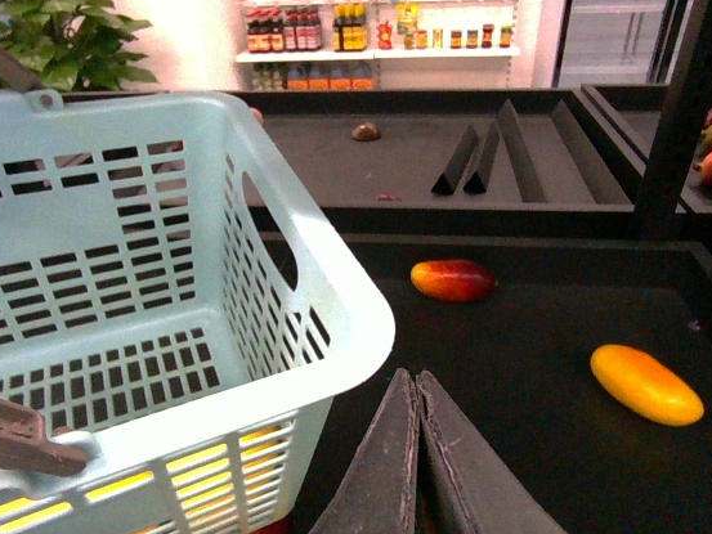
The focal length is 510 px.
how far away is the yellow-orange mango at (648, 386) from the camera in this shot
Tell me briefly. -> Close to 0.547m.
